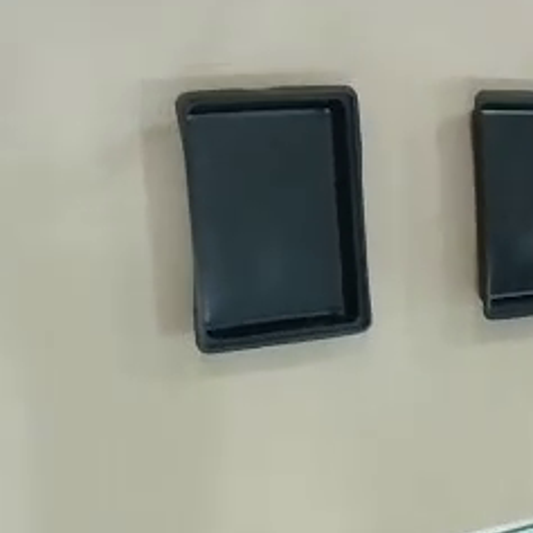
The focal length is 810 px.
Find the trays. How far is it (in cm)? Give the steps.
Pixel: (273, 214)
Edges: (265, 87), (287, 343)
Size in the image = √((287 - 265)² + (343 - 87)²) = 257 px
Physical size ≈ 19.3 cm
Depth = focal length · physical size / size in the image = 810 · 19.3 / 257 = 60.8 cm
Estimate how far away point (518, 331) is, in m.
0.711
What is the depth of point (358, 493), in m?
0.695
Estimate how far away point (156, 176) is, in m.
0.583
